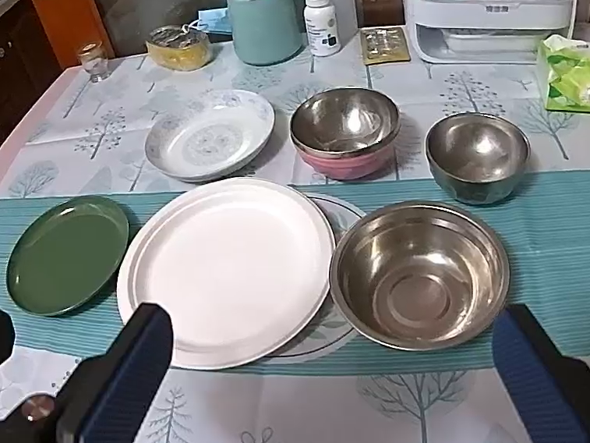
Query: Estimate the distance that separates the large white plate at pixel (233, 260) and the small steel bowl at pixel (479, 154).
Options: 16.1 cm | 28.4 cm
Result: 28.4 cm
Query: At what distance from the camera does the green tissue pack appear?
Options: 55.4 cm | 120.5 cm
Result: 55.4 cm
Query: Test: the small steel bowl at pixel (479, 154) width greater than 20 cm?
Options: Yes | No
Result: No
